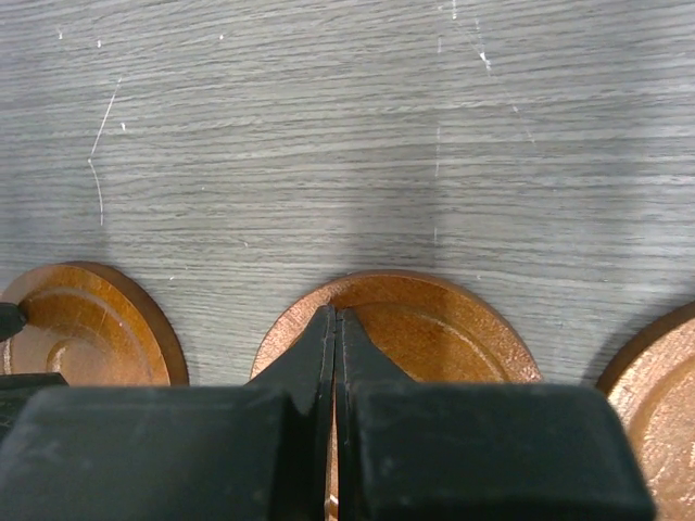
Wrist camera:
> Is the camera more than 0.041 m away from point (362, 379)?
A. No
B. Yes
B
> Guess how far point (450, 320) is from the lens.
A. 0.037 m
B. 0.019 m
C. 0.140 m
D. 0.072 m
C
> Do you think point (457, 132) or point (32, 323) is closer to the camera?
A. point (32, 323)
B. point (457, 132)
B
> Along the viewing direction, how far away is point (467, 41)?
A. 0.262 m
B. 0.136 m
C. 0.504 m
B
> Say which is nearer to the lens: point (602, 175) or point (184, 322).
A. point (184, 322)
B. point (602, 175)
B
